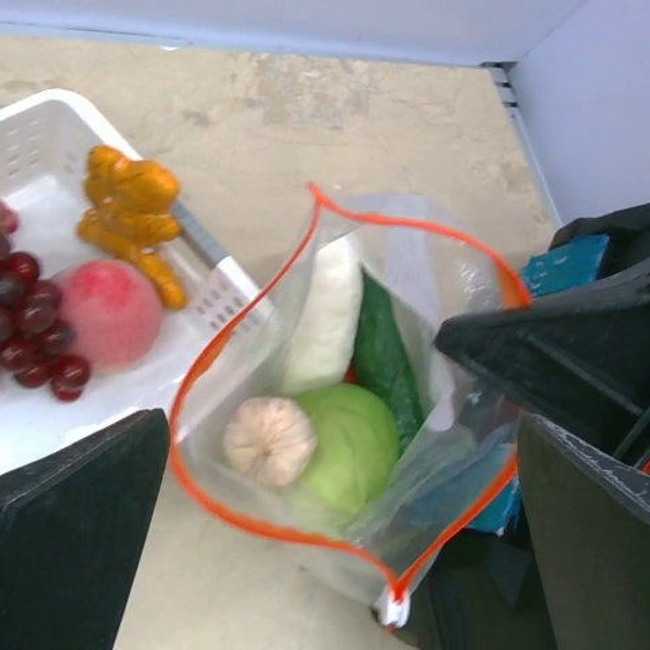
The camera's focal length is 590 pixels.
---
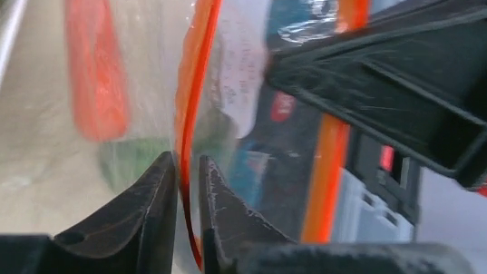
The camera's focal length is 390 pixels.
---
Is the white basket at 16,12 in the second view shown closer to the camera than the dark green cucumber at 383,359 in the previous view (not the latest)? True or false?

true

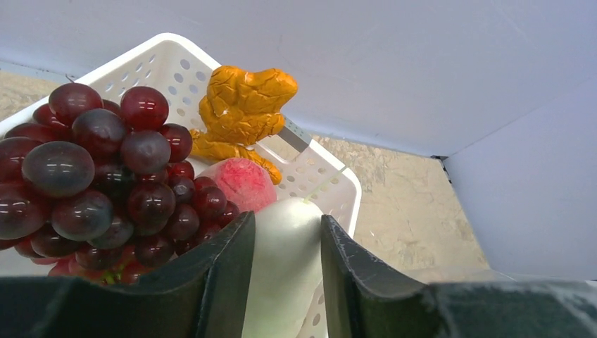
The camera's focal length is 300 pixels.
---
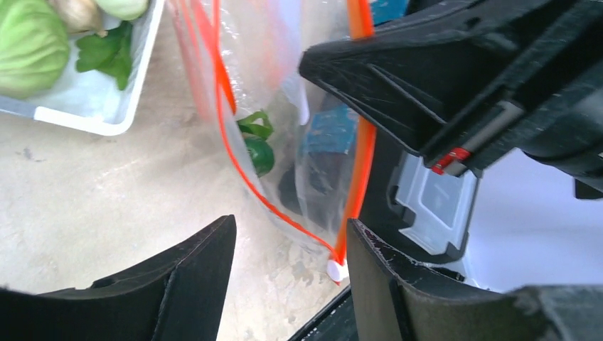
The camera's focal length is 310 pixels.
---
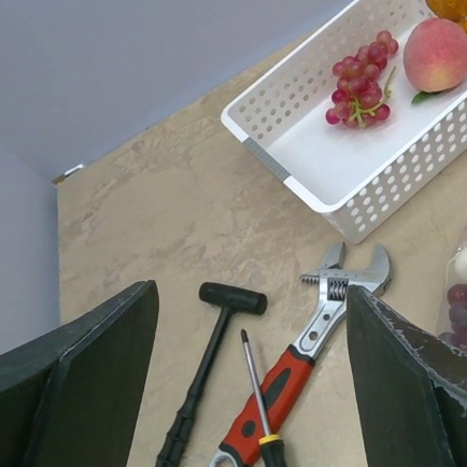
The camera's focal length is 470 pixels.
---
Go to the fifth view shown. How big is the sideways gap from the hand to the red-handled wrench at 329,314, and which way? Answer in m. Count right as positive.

+0.058

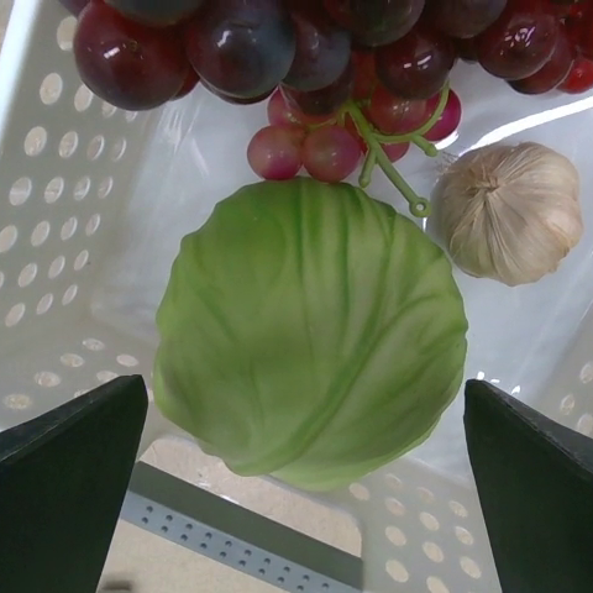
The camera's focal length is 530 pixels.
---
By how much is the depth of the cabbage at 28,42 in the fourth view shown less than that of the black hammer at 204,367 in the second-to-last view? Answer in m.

0.206

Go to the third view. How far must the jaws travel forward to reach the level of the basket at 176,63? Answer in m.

0.141

